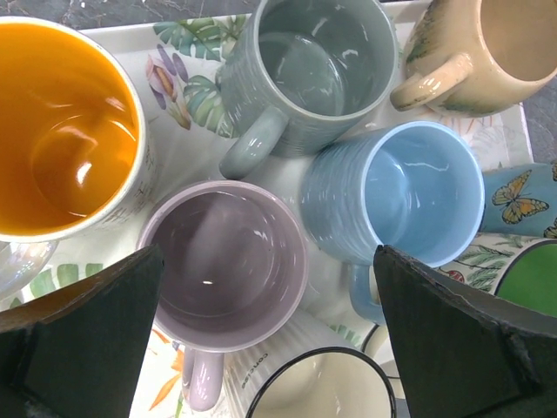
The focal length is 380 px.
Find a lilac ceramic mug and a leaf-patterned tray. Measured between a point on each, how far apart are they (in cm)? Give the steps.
Lilac ceramic mug: at (223, 228), depth: about 27.9 cm
Leaf-patterned tray: at (171, 54), depth: about 27.8 cm
Gap across the image: about 13.5 cm
Depth gap = 27.9 - 27.8 = 0.1 cm
Total distance = sqrt(gap across the image^2 + depth gap^2) = sqrt(13.5^2 + 0.1^2) = 13.5 cm
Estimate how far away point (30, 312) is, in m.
0.082
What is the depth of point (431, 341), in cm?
9.8
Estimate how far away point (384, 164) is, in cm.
31.0
